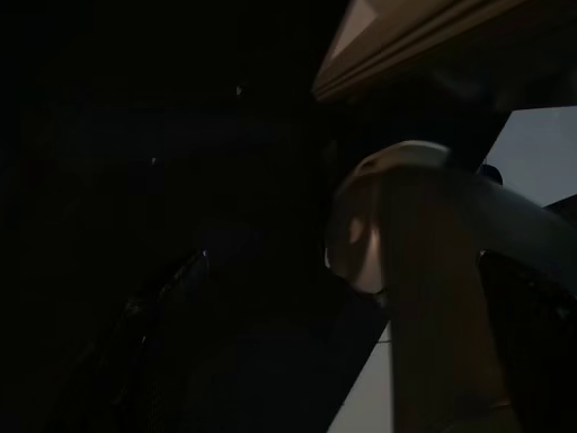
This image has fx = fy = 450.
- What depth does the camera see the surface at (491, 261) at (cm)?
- Approx. 10.6 cm.
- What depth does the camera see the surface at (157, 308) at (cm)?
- Approx. 8.7 cm.
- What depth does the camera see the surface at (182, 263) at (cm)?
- Approx. 10.6 cm.
